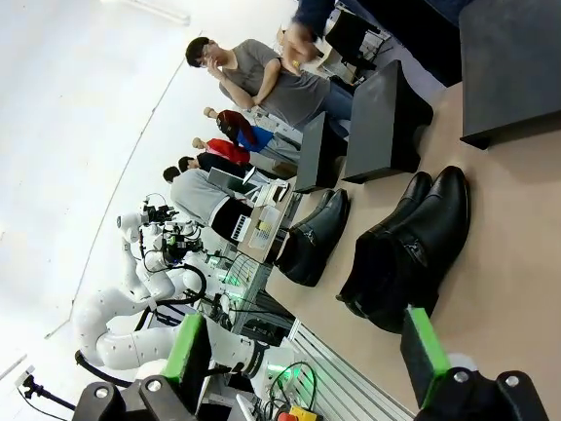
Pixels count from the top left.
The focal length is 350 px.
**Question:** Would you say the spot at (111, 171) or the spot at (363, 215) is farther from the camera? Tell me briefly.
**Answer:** That would be the spot at (111, 171).

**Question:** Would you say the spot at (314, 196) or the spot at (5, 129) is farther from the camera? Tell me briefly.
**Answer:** That would be the spot at (5, 129).

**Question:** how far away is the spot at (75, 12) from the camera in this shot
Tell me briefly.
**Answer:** Approximately 3.23 m.

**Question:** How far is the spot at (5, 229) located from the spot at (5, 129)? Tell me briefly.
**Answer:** 1.16 m

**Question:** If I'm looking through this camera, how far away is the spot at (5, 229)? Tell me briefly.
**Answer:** 3.24 m or so.

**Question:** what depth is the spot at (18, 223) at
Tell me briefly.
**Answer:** 3.30 m, roughly.

